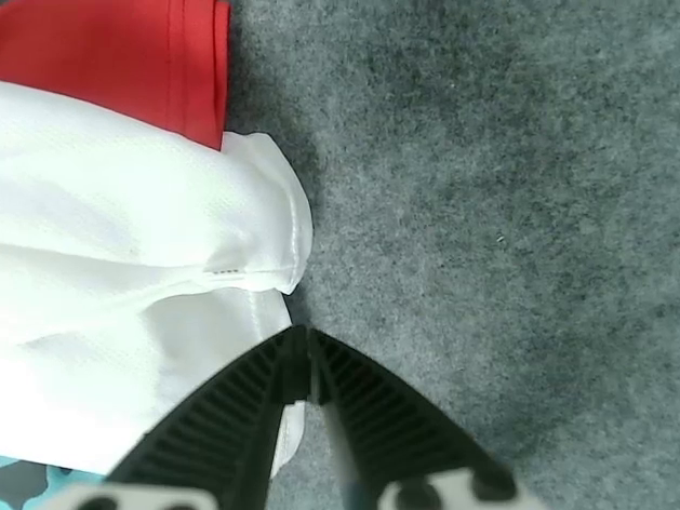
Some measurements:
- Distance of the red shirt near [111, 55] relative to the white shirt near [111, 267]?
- It's about 8.4 cm.
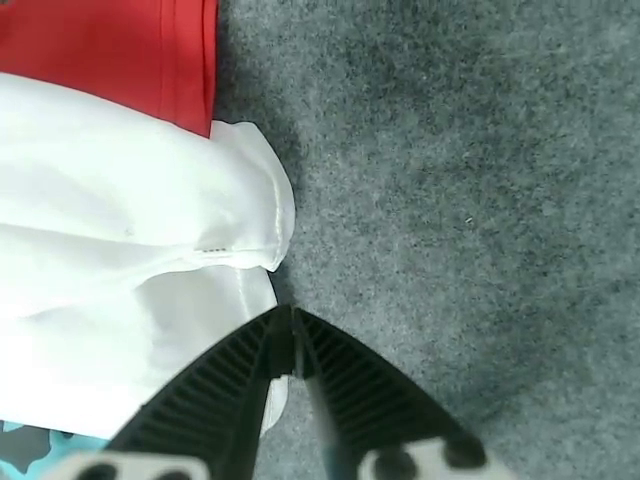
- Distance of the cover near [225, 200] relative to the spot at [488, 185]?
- It's about 13.1 cm.
